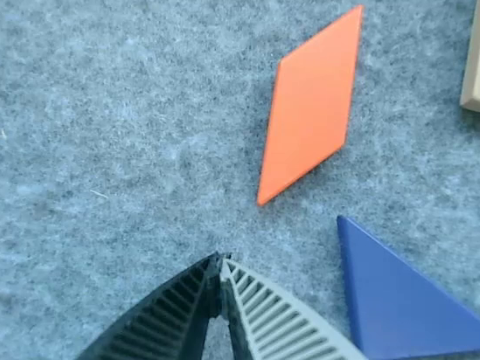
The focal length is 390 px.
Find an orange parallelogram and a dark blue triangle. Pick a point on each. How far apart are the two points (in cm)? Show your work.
Orange parallelogram: at (309, 110), depth ~ 12.6 cm
Dark blue triangle: at (403, 315), depth ~ 12.0 cm
Difference across the image ~ 6.9 cm
Depth difference = 12.6 - 12.0 = 0.6 cm
Distance = sqrt(difference across the image**2 + depth difference**2) = sqrt(6.9**2 + 0.6**2) = 6.9 cm
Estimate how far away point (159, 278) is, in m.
0.131
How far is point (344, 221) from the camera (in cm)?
12.7
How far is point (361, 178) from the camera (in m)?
0.133
